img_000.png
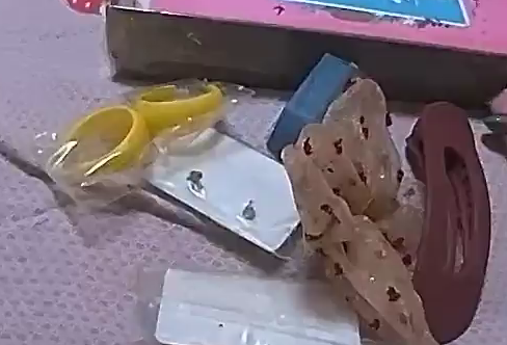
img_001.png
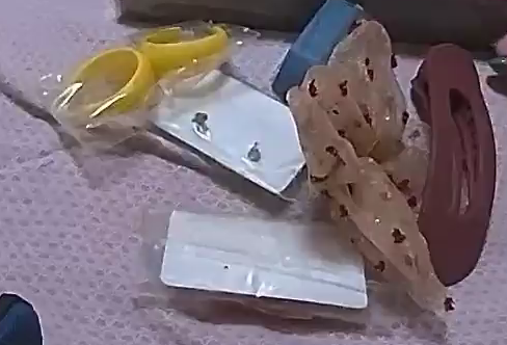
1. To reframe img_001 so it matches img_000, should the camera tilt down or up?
up
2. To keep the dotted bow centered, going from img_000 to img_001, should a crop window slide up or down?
up
